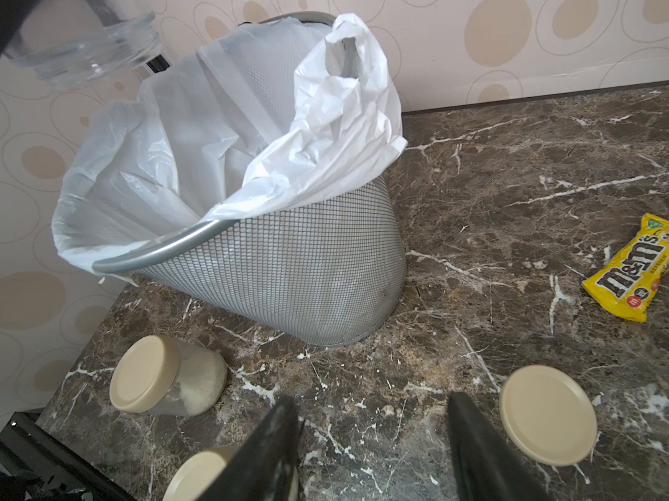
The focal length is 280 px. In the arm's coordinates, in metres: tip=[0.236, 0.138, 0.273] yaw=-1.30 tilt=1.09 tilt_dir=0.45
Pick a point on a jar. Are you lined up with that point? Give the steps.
Jar: at (169, 378)
Spot straight below the gripper: (453, 439)
Offset right in the picture: about -0.316 m
Offset up in the picture: about 0.054 m
Picture right, in the arm's axes = (cos(yaw), sin(yaw)) = (cos(-1.30), sin(-1.30)) = (0.267, -0.964)
Picture up, in the arm's axes = (-sin(yaw), cos(yaw)) = (0.964, 0.267)
Move = offset right * picture right + offset up * picture up = -0.316 * (0.267, -0.964) + 0.054 * (0.964, 0.267) = (-0.032, 0.319) m
Target = tip + move = (0.236, 0.138) + (-0.032, 0.319) = (0.204, 0.457) m
Distance to move = sqrt((-0.032)^2 + 0.319^2) = 0.321 m
Lined up (within 0.02 m)? 0.321 >= 0.02, so no
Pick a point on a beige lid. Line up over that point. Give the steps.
Beige lid: at (202, 468)
Spot straight below the gripper: (453, 439)
Offset right in the picture: about -0.219 m
Offset up in the picture: about -0.025 m
Picture right, in the arm's axes = (cos(yaw), sin(yaw)) = (cos(-1.30), sin(-1.30)) = (0.267, -0.964)
Picture up, in the arm's axes = (-sin(yaw), cos(yaw)) = (0.964, 0.267)
Move = offset right * picture right + offset up * picture up = -0.219 * (0.267, -0.964) + (-0.025) * (0.964, 0.267) = (-0.083, 0.204) m
Target = tip + move = (0.236, 0.138) + (-0.083, 0.204) = (0.153, 0.342) m
Distance to move = sqrt((-0.083)^2 + 0.204^2) = 0.220 m
Lined up to begin with (within 0.02 m)? 0.220 >= 0.02, so no
